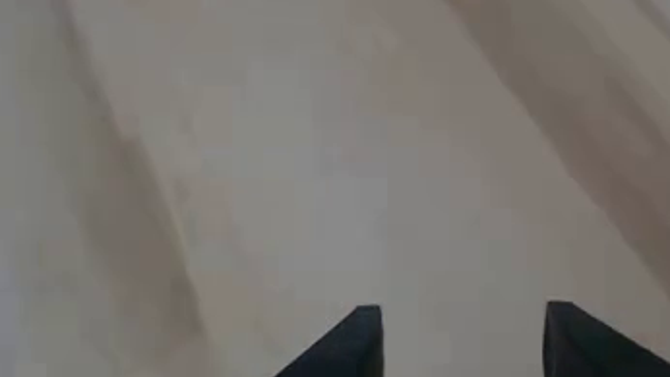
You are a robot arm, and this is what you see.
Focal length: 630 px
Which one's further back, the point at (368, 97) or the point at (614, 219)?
The point at (368, 97)
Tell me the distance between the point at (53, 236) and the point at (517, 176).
Approx. 14.0 cm
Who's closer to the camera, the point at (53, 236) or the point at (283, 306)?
The point at (283, 306)
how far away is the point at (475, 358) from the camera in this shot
Approx. 15.5 cm
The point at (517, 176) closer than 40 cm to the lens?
Yes
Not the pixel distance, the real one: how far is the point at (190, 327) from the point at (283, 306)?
Approx. 2.7 cm
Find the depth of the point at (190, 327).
Approx. 17.7 cm
